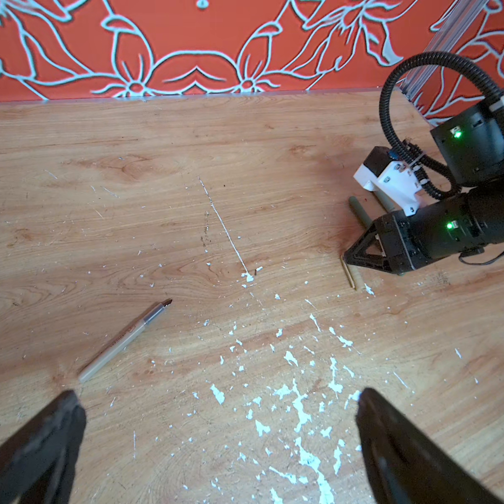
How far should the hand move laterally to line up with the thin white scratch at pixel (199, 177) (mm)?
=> left by 23
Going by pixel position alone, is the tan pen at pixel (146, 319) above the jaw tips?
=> yes
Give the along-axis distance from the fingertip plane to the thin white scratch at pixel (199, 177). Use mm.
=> 390
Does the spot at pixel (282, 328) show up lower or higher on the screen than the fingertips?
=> higher
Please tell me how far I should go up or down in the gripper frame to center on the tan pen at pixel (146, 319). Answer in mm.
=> down by 133
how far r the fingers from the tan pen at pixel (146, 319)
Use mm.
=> 247
